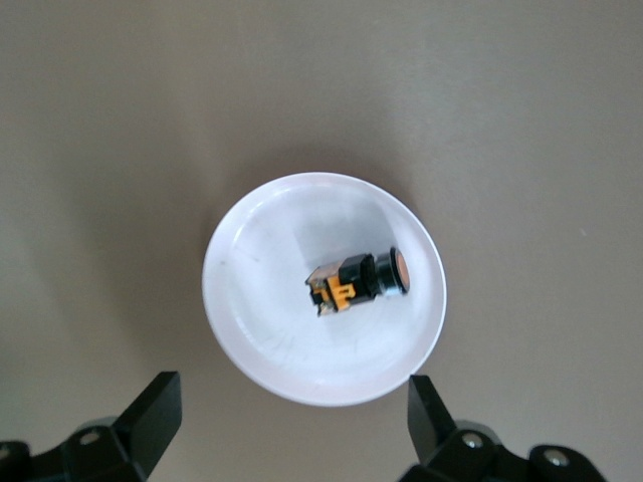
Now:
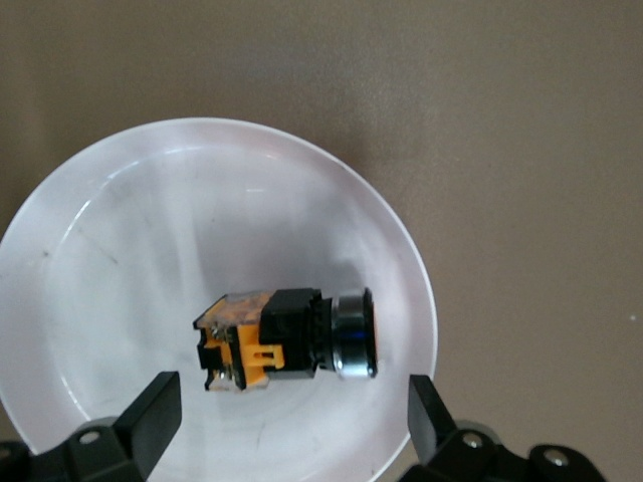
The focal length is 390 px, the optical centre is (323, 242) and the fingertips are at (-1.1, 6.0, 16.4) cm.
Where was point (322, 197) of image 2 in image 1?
[360, 201]
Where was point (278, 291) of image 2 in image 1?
[347, 258]
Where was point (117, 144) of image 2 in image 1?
[247, 199]
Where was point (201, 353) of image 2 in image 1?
[312, 297]
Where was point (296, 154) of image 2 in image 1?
[340, 181]
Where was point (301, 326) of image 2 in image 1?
[359, 273]
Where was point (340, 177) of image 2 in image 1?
[367, 189]
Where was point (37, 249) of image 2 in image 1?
[218, 261]
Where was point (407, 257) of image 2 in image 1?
[415, 224]
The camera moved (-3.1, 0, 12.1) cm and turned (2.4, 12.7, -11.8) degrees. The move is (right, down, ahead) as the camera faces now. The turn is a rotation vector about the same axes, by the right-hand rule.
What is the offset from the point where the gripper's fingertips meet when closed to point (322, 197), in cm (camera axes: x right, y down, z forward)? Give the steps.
In image 1: (360, 201)
Lens distortion: small
Corrected for the turn = (360, 201) rotated by (-2.4, -12.7, 11.8) degrees = (280, 217)
Parallax in x = 280 - 322 = -42 px
Pixels from centre = 280 - 323 = -43 px
Depth = (focal length * move right - pixels from centre * move ahead) / parallax = (390 * (-3.1) - (-43) * 12.1) / (-42) = (-1209 - (-520.3)) / (-42) = -688.7 / (-42) = 16.4 cm
Right of the camera = (x - centre x) * depth / focal length = (322 - 323) * 16.4 / 390 = 0.0 cm
Down from the camera = (y - centre y) * depth / focal length = (197 - 242) * 16.4 / 390 = -1.9 cm
Offset = (right, down, depth) - fingertips = (0.0, -1.9, 16.4) - (-1.1, 6.0, 16.4) = (1.1, -7.9, 0.0) cm
Is that point where the fingertips would close? no
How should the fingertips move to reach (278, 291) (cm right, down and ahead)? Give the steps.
In image 1: (347, 258)
Lens distortion: small
Corrected for the turn = (347, 258) rotated by (-2.4, -12.7, 11.8) degrees = (255, 270)
Parallax in x = 255 - 278 = -23 px
Pixels from centre = 255 - 323 = -68 px
Depth = (focal length * move right - pixels from centre * move ahead) / parallax = (390 * (-3.1) - (-68) * 12.1) / (-23) = (-1209 - (-822.8)) / (-23) = -386.2 / (-23) = 16.8 cm
Right of the camera = (x - centre x) * depth / focal length = (278 - 323) * 16.8 / 390 = -1.9 cm
Down from the camera = (y - centre y) * depth / focal length = (291 - 242) * 16.8 / 390 = 2.1 cm
Offset = (right, down, depth) - fingertips = (-1.9, 2.1, 16.8) - (-1.1, 6.0, 16.4) = (-0.8, -3.9, 0.4) cm
Is that point where the fingertips would close? no
